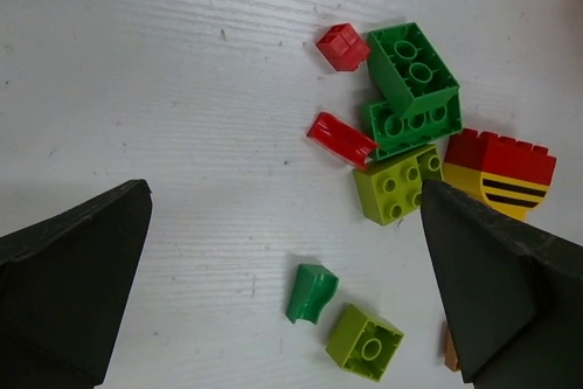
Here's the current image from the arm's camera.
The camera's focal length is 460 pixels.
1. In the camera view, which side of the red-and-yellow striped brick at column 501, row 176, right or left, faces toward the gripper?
Left.
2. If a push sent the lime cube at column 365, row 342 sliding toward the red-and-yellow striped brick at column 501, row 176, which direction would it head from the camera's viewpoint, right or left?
Right.
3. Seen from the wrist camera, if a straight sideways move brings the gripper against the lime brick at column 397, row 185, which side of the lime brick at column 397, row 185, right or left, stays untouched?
Right.
